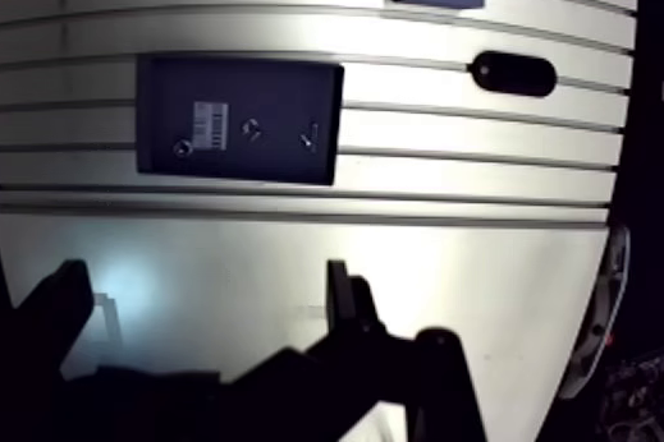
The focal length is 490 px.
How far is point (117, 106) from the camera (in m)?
0.509
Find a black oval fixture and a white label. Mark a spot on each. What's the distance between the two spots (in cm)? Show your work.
Black oval fixture: pixel (514, 74), depth ≈ 47.2 cm
White label: pixel (210, 110), depth ≈ 50.3 cm
Difference in the image plane ≈ 32.7 cm
Depth difference = 50.3 - 47.2 = 3.1 cm
Distance = √(difference in the image plane² + depth difference²) = √(32.7² + 3.1²) = 32.8 cm
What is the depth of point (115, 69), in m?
0.493
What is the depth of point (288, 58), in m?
0.491
